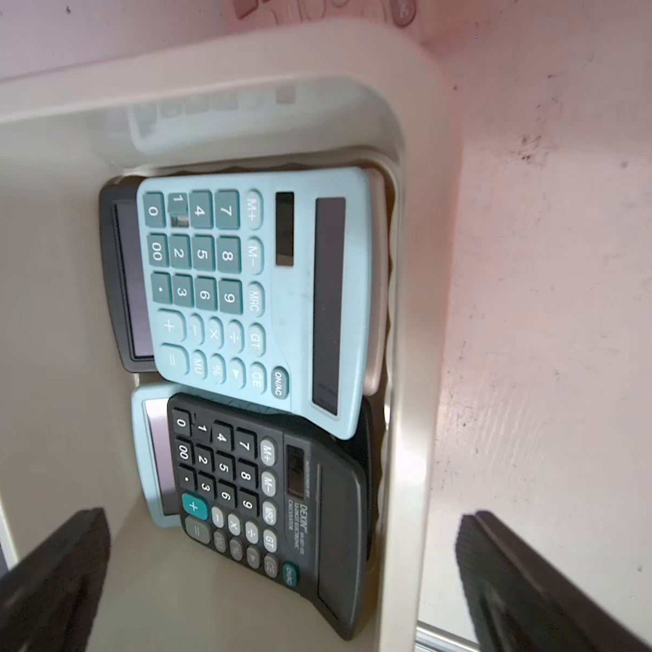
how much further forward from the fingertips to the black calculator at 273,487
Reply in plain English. Along where the gripper points, the separation between its tips and the black calculator at 273,487 is 4.0 inches.
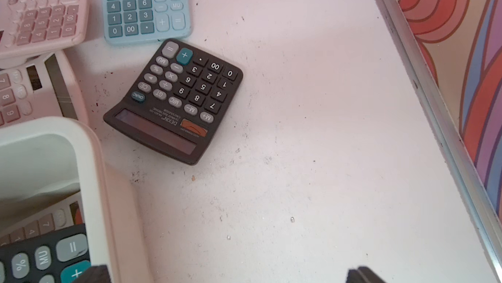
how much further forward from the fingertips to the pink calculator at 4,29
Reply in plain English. Along where the gripper points, the separation between its tips and the pink calculator at 4,29 is 10.4 inches.
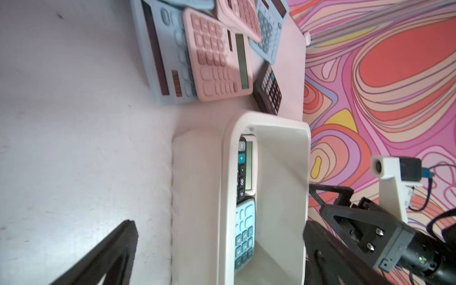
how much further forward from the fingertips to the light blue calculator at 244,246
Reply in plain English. Along where the gripper points, the separation between its tips and the light blue calculator at 244,246 is 5.0 inches.
